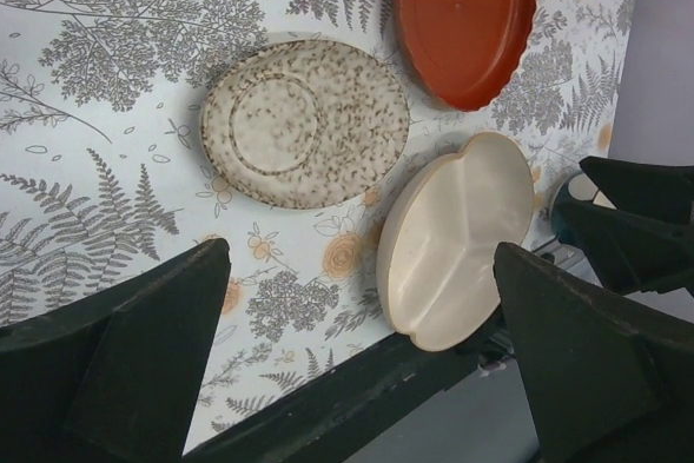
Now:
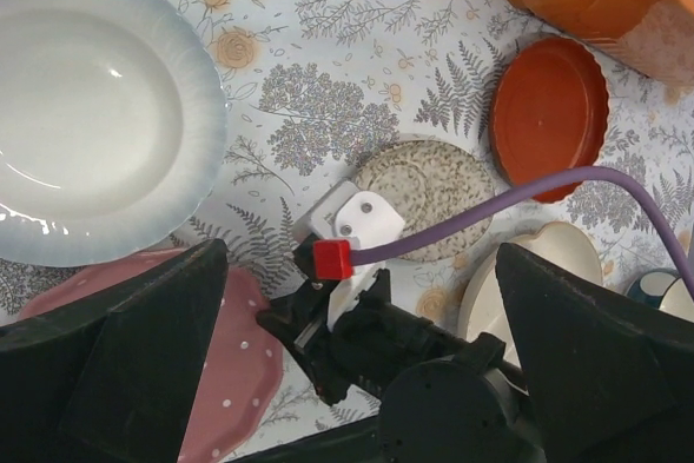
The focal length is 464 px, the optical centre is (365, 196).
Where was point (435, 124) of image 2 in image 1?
[318, 15]
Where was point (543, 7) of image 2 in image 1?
out of view
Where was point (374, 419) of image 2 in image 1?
[288, 399]
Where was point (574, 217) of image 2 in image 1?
[500, 123]
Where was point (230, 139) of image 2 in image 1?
out of view
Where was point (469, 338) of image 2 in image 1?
[392, 287]
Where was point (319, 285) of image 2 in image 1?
hidden
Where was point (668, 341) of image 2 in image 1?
on the gripper
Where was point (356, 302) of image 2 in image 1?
hidden
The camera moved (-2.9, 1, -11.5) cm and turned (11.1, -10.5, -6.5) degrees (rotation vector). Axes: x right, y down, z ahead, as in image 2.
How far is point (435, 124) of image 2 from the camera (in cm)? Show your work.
Same point in image 1: (318, 15)
Lens distortion: small
Corrected for the turn = (318, 15) rotated by (-11.1, 10.5, 6.5) degrees = (418, 113)
Disparity in x = 418 - 435 = -17 px
Pixels from centre = 418 - 365 = 53 px
Depth = (focal length * move right - pixels from centre * move ahead) / disparity = (464 * (-2.9) - 53 * (-11.5)) / (-17) = (-1345.6 - (-609.5)) / (-17) = -736.1 / (-17) = 43.3 cm
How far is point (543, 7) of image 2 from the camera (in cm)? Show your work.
Same point in image 1: out of view, so can't triangulate
Estimated depth ≈ 42.0 cm
